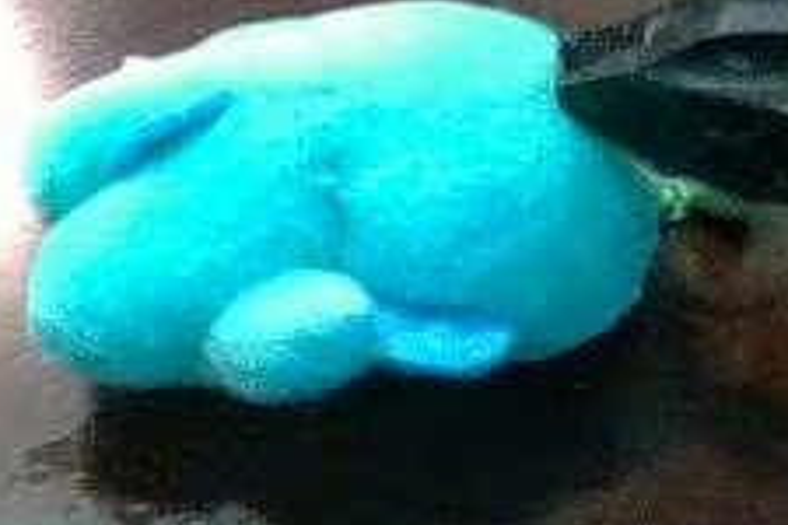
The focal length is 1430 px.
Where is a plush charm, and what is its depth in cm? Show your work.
Pixel: (292, 208)
Edge pixels: (44, 243), (634, 162)
Span in pixels = sqrt((634 - 44)**2 + (243 - 162)**2) = 596 px
Physical span ~ 8.4 cm
Distance from the camera = focal length * physical span / span in pixels = 1430 * 8.4 / 596 = 20.2 cm
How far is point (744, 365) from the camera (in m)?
0.22
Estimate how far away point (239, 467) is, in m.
0.21
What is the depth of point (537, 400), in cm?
21.6
